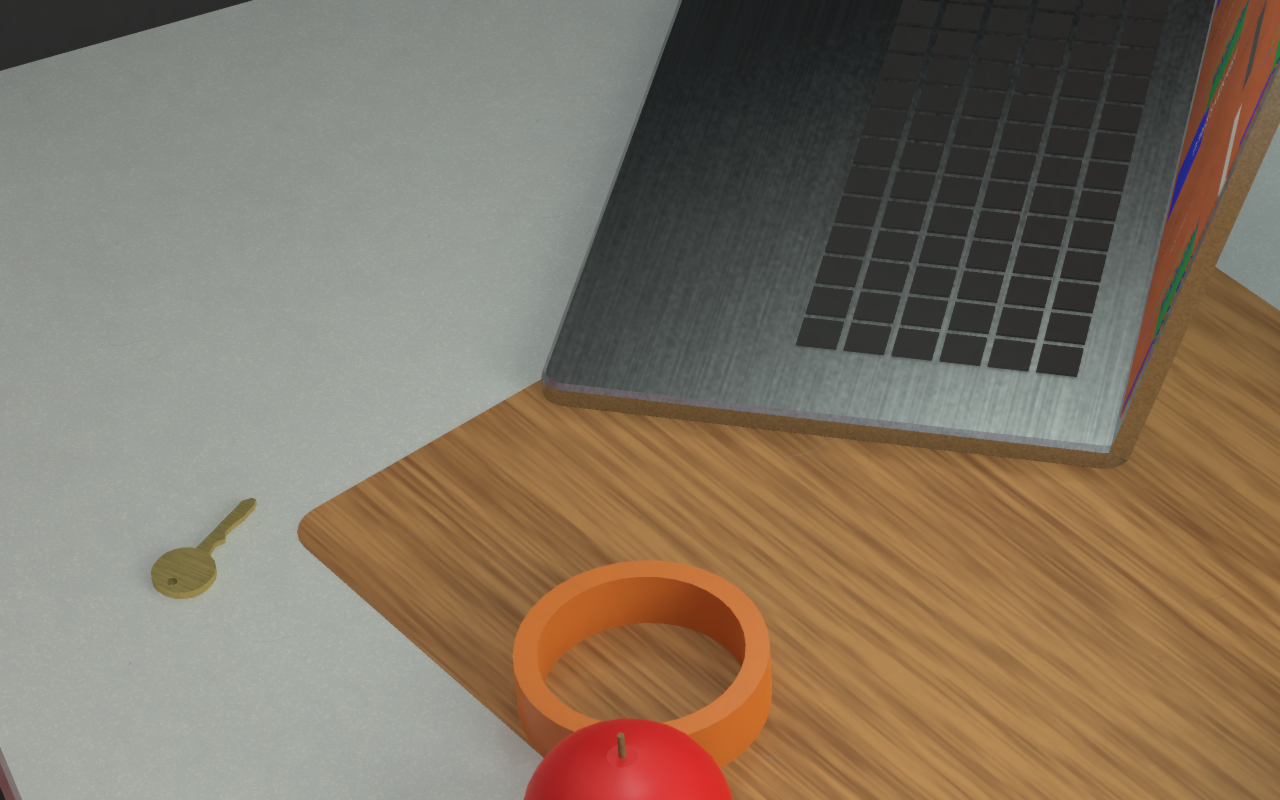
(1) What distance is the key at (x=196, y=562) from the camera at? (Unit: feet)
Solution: Its depth is about 5.9 feet.
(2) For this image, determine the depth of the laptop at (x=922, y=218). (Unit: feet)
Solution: I'd say 6.3 feet.
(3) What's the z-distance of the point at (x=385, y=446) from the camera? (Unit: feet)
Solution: It's roughly 6.0 feet from the lens.
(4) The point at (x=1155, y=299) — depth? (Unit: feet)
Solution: 6.0 feet or so.
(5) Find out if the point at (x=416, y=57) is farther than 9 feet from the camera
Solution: No
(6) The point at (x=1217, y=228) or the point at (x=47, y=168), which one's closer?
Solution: It's the point at (x=1217, y=228).
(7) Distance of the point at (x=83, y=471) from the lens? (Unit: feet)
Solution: 6.0 feet or so.
